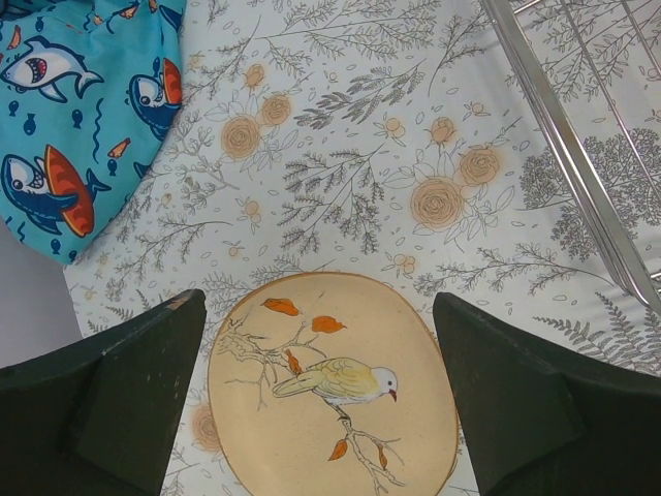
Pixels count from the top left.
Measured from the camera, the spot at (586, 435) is 6.4 cm away.
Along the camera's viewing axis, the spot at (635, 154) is 26.9 cm out.
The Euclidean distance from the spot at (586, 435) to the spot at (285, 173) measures 31.0 cm.
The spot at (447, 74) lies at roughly 30.9 cm from the camera.
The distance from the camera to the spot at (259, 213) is 35.7 cm.
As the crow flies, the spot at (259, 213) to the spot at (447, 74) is 18.8 cm.
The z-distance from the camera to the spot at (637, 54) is 27.1 cm.
